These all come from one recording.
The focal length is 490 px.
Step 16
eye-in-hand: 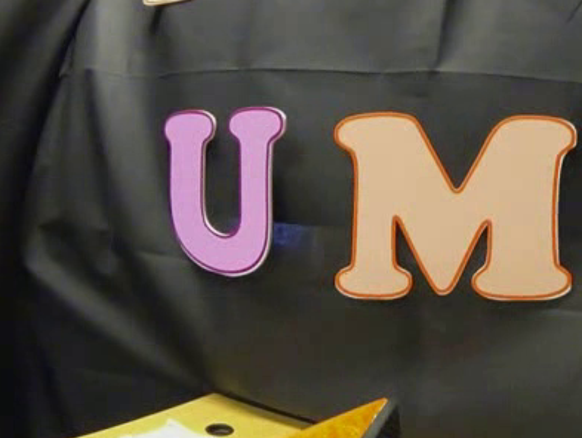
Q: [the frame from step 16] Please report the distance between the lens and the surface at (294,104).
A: It's 706 millimetres away.
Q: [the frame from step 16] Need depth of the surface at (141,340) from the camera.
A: Depth: 861 millimetres.
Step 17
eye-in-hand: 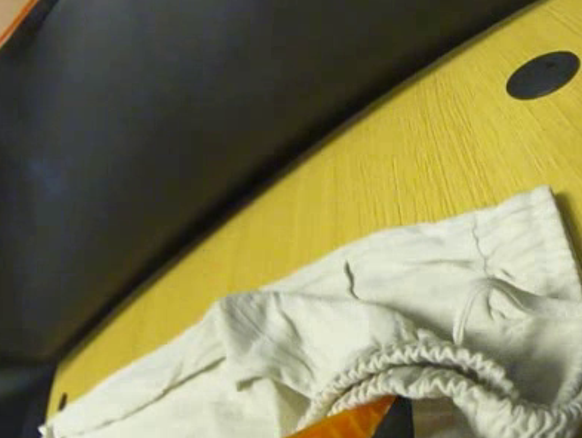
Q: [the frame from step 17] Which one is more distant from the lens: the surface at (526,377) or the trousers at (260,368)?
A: Looks like the trousers at (260,368).
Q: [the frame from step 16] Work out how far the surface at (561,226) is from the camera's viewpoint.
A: 534 millimetres from the camera.
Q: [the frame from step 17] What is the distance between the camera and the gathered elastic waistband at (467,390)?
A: 131 millimetres from the camera.
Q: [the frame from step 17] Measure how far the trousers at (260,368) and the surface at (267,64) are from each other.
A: Looks like 277 millimetres.
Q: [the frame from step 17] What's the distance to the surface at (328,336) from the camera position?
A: It's 234 millimetres away.
